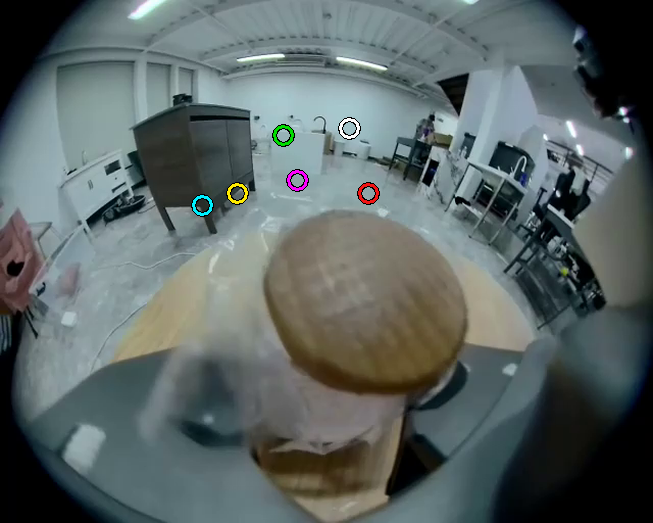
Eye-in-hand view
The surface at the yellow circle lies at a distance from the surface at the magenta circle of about 0.8 m.
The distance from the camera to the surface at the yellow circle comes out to 1.3 m.
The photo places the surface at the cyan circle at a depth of 0.7 m.
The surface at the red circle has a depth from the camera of 1.7 m.
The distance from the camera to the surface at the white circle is 4.1 m.
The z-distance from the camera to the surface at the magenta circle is 1.8 m.
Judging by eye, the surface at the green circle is 1.7 m from the camera.
